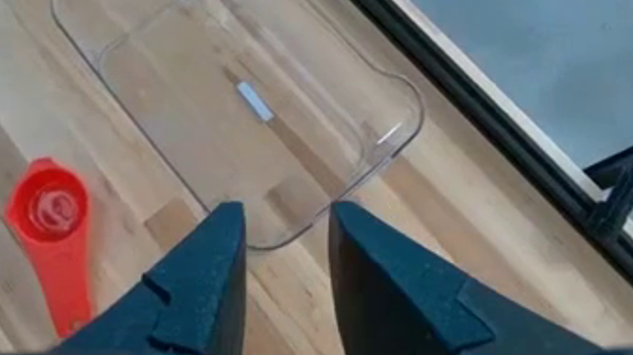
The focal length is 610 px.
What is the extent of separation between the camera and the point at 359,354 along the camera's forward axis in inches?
3.65

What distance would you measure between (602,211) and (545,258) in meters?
0.057

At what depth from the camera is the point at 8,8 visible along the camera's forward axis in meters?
0.516

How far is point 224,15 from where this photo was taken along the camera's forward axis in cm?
54.6

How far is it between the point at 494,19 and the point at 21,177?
54.86 inches

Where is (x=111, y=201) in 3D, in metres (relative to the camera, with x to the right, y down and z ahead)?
(-0.169, 0.020, 0.488)

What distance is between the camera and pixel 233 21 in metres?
0.546

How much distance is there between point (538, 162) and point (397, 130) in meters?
0.120

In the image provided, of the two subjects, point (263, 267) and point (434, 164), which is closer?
point (263, 267)

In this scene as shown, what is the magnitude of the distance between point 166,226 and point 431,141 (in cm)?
23.8

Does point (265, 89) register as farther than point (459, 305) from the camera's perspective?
Yes

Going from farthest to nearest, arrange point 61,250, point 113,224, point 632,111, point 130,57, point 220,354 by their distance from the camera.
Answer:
point 632,111 → point 130,57 → point 113,224 → point 61,250 → point 220,354

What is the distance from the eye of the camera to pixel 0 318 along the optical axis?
17.77 inches

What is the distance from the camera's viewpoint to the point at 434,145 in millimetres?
544

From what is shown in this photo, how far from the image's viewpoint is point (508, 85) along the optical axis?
5.125 ft

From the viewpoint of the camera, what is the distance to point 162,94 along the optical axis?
51.7 centimetres

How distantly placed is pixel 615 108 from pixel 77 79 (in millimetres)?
1431

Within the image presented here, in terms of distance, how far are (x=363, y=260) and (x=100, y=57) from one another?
0.488m

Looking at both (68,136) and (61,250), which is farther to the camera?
(68,136)

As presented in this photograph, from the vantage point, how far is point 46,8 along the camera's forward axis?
522 millimetres

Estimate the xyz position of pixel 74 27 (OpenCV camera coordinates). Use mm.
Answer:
(-221, -137, 521)

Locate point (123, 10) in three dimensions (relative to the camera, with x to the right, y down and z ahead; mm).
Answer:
(-179, -154, 532)

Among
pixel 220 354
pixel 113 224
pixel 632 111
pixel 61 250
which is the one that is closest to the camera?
pixel 220 354
